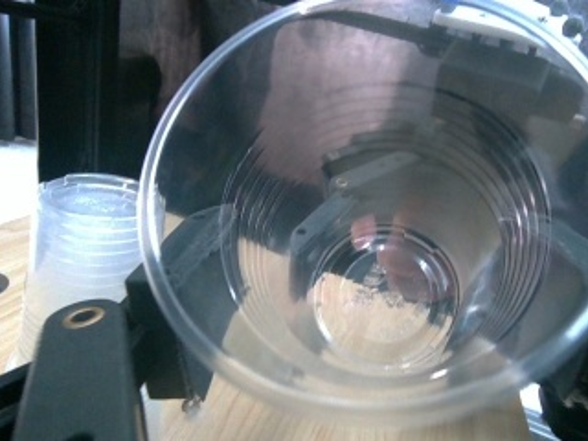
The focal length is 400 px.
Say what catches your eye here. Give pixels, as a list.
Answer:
- cup (392,212)

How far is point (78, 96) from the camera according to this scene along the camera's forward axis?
1.318 metres

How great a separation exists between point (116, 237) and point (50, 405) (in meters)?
0.120

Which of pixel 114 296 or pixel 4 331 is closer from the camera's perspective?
pixel 114 296

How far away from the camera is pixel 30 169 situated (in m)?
2.060

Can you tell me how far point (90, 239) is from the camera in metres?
0.166

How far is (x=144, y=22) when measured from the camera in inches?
54.65

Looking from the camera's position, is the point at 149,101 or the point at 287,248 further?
the point at 149,101

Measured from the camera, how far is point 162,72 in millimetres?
1442

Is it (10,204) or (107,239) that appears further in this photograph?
(10,204)

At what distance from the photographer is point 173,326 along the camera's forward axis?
7.7 cm

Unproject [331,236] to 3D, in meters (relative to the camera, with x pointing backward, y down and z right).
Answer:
(-0.145, 0.006, 0.014)

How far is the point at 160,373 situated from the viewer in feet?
0.268

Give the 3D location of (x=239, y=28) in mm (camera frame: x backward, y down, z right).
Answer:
(-1293, -613, -170)

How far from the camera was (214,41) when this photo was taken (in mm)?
1337

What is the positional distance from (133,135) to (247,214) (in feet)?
4.984

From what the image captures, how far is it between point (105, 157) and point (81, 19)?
42.9 cm
